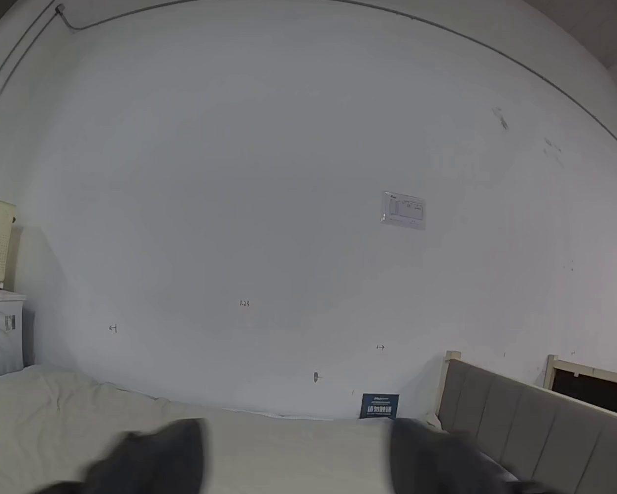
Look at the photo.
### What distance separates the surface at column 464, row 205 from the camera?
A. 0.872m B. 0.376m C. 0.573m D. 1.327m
D

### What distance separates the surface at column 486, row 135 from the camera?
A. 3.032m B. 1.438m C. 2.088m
B

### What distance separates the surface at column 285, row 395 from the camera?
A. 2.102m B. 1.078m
B

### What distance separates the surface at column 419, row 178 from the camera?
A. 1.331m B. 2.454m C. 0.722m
A

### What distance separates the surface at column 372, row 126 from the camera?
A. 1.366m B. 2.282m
A

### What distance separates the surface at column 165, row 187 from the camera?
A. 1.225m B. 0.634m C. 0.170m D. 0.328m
A

